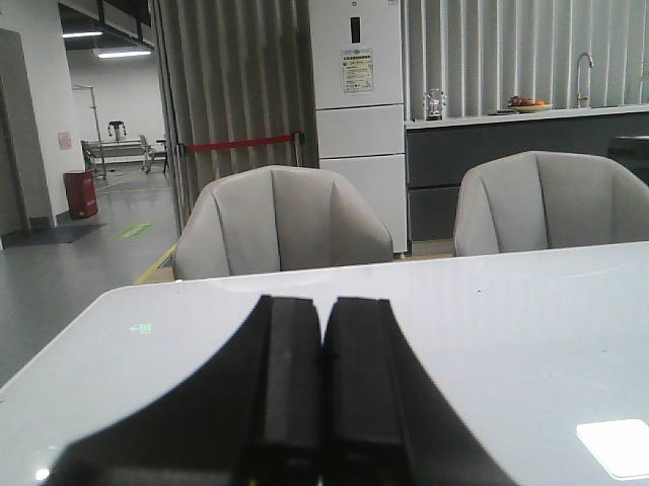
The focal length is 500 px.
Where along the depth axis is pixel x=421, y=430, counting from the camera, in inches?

2.9 inches

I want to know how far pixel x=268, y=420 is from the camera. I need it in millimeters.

77 millimeters

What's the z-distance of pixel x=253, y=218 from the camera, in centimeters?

118.7 centimeters

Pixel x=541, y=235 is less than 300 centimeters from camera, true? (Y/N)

Y

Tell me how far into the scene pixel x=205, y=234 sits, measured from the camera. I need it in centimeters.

110.7 centimeters

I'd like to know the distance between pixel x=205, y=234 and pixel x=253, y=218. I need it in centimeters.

12.9 centimeters

